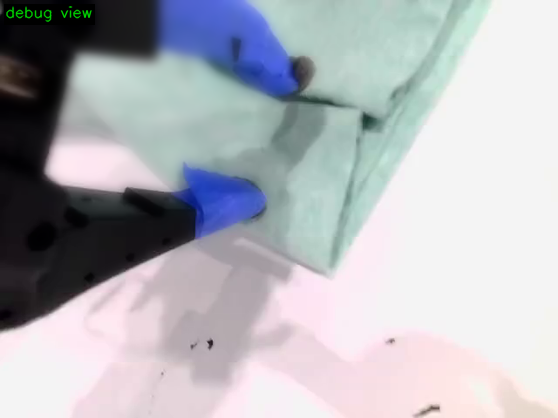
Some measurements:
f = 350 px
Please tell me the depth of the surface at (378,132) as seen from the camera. ~13.3 centimetres
